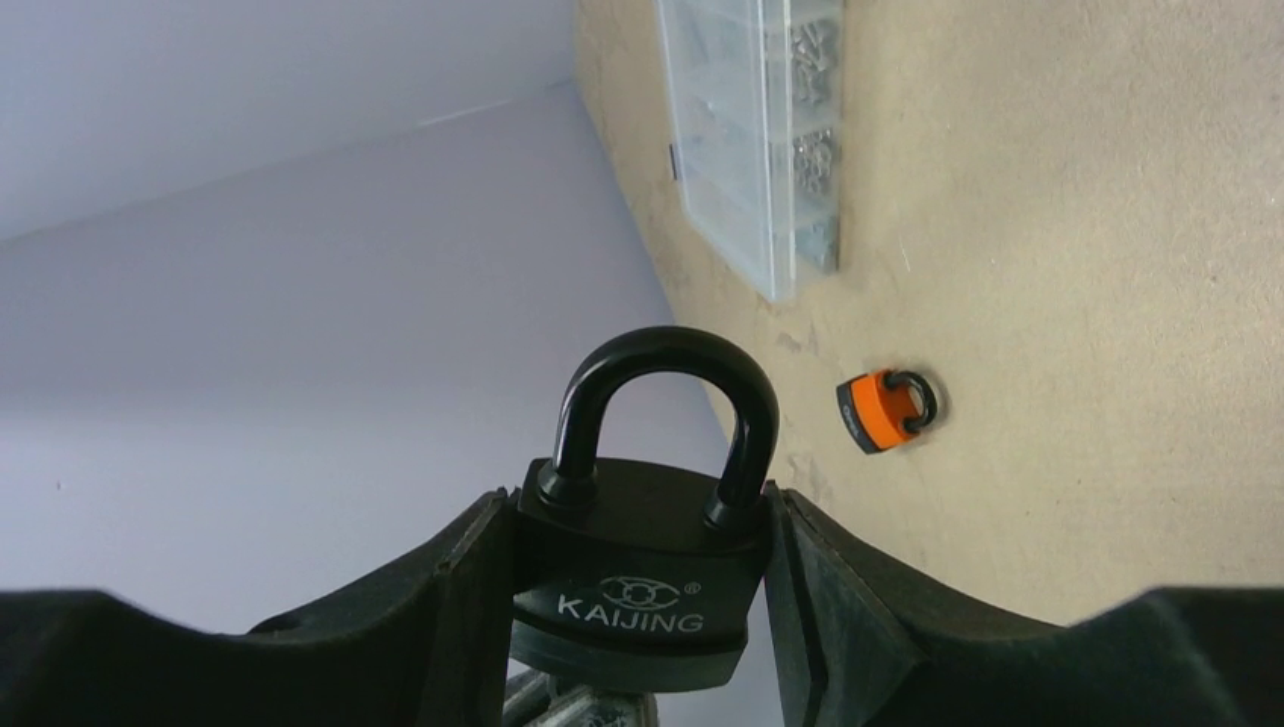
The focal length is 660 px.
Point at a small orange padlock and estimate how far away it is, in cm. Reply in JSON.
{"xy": [885, 420], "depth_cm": 36.1}
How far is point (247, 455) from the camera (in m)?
0.72
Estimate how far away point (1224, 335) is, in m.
0.19
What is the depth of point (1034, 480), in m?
0.29
